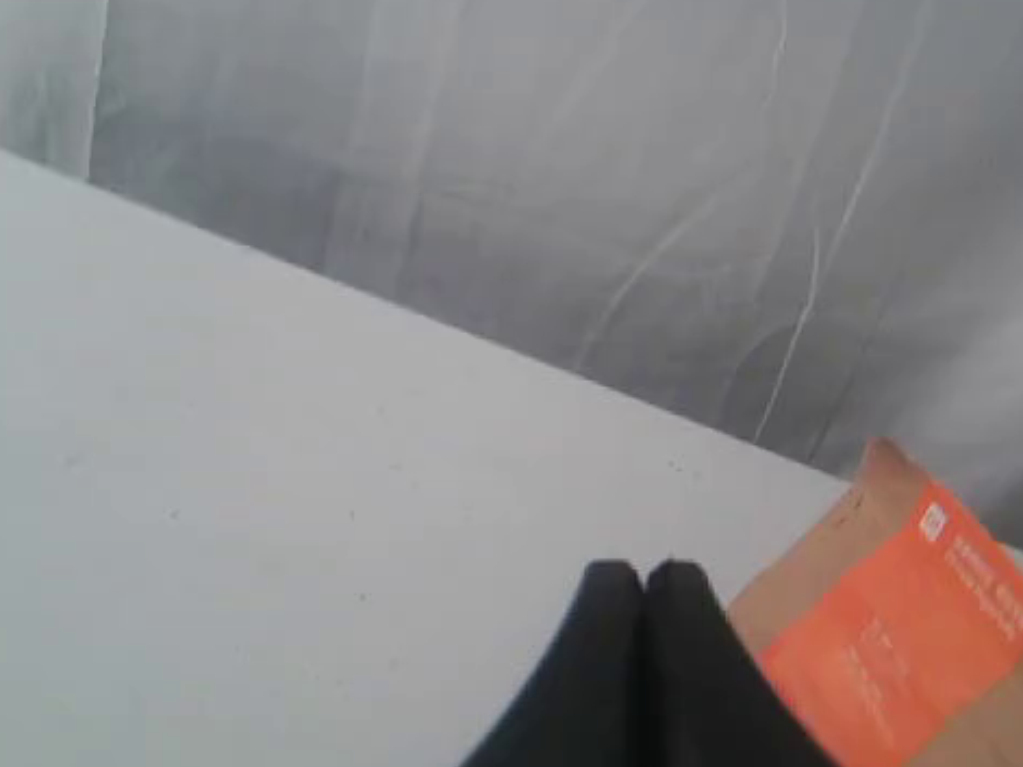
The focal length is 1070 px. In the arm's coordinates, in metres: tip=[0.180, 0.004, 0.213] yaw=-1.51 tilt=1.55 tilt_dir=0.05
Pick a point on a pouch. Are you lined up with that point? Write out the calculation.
Pouch: at (915, 650)
Spot straight below the gripper: below the picture
Error right in the picture ≈ 0.129 m
Error up in the picture ≈ 0.170 m
Picture right, in the arm's axes = (cos(yaw), sin(yaw)) = (cos(-1.51), sin(-1.51)) = (0.061, -0.998)
Picture up, in the arm's axes = (-sin(yaw), cos(yaw)) = (0.998, 0.061)
Move = error right * picture right + error up * picture up = 0.129 * (0.061, -0.998) + 0.170 * (0.998, 0.061) = (0.178, -0.118) m
Goal = tip + move = (0.180, 0.004) + (0.178, -0.118) = (0.358, -0.114) m
Length of the move = sqrt(0.178^2 + (-0.118)^2) = 0.214 m
Lined up (within 0.02 m)? 0.214 >= 0.02, so no
